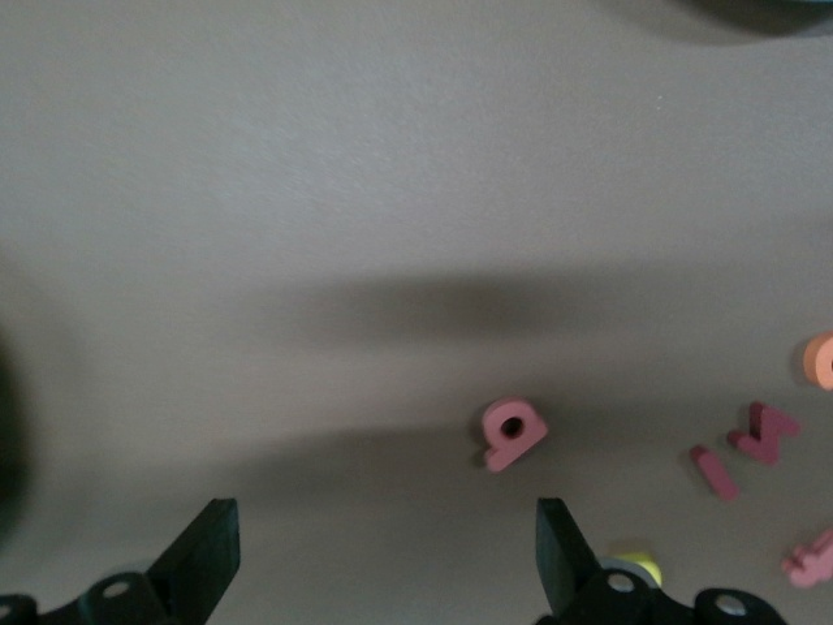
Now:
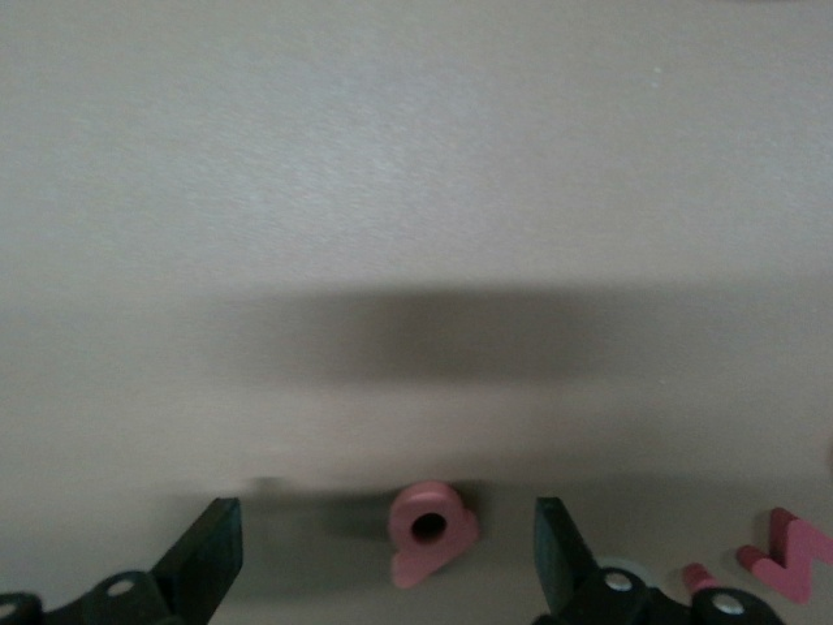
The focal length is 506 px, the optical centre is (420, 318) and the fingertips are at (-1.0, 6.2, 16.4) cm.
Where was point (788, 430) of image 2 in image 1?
[759, 346]
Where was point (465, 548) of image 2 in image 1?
[539, 440]
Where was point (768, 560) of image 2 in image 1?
[748, 437]
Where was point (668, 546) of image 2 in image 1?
[678, 435]
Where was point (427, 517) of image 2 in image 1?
[510, 420]
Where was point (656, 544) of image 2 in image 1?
[671, 435]
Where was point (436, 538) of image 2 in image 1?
[518, 434]
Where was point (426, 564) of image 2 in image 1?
[512, 453]
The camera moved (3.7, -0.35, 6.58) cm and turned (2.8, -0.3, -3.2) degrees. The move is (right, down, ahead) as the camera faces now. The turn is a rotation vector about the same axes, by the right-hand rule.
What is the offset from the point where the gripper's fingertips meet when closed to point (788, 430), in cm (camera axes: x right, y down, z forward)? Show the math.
Match in image 1: (759, 346)
Lens distortion: small
Without the rotation = (759, 346) rotated by (-2.8, 0.3, 3.2) degrees = (762, 390)
Parallax in y = 390 - 430 = -40 px
Pixels from centre = 390 - 318 = 72 px
Depth = (focal length × move down - pixels from centre × move ahead) / parallax = (506 × (-0.35) - 72 × 6.58) / (-40) = (-177.1 - 473.76) / (-40) = -650.86 / (-40) = 16.3 cm
Right of the camera ≈ 12.0 cm
Down from the camera ≈ 3.7 cm
Offset = (right, down, depth) - fingertips = (12.0, 3.7, 16.3) - (-1.0, 6.2, 16.4) = (13.0, -2.5, -0.1) cm
Would the fingertips close on that exact spot? no
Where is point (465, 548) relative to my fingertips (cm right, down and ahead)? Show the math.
Match in image 1: (539, 440)
Lens distortion: small
Without the rotation = (539, 440) rotated by (-2.8, 0.3, 3.2) degrees = (536, 473)
Parallax in y = 473 - 548 = -75 px
Pixels from centre = 473 - 318 = 155 px
Depth = (focal length × move down - pixels from centre × move ahead) / parallax = (506 × (-0.35) - 155 × 6.58) / (-75) = (-177.1 - 1019.9) / (-75) = -1197 / (-75) = 16.0 cm
Right of the camera = (x - centre x) × depth / focal length = (465 - 420) × 16.0 / 506 = 1.4 cm
Down from the camera = (y - centre y) × depth / focal length = (548 - 318) × 16.0 / 506 = 7.3 cm
Offset = (right, down, depth) - fingertips = (1.4, 7.3, 16.0) - (-1.0, 6.2, 16.4) = (2.4, 1.1, -0.4) cm
Would the fingertips close on that exact spot? maybe
